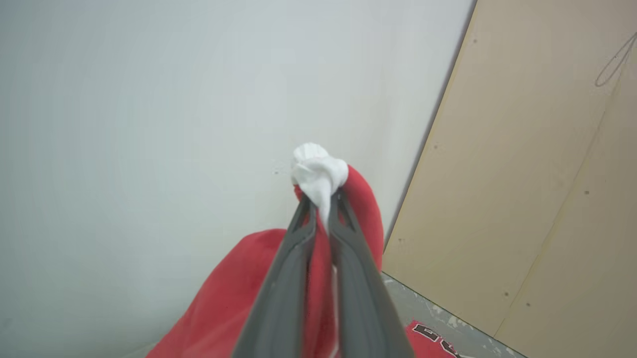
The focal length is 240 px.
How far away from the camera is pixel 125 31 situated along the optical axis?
27.5 cm

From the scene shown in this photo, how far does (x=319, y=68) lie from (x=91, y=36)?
374 millimetres

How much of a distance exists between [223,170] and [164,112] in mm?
136

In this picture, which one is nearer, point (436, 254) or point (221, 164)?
point (221, 164)

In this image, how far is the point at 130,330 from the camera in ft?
1.327

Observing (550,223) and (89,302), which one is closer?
(89,302)

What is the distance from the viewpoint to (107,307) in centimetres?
36.3

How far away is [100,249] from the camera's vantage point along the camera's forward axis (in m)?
0.332

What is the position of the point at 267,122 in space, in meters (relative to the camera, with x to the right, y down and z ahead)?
(-0.100, -0.131, 0.479)

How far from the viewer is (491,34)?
0.727 metres

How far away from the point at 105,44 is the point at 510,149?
0.930 m

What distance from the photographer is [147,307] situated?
41.7 cm

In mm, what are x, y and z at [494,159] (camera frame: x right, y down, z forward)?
(544, -88, 726)

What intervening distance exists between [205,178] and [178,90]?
0.147 metres

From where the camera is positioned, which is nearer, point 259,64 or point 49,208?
point 49,208

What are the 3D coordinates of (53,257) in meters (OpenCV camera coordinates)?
(-0.341, 0.090, 0.291)

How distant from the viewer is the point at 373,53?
1.965ft

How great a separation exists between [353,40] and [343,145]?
253mm

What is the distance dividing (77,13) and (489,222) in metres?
0.977

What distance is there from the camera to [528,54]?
668mm

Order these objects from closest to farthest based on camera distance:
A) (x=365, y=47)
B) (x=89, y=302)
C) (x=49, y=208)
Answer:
1. (x=49, y=208)
2. (x=89, y=302)
3. (x=365, y=47)

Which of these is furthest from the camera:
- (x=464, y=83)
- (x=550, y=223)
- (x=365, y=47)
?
(x=464, y=83)

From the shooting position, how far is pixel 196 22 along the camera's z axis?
327mm
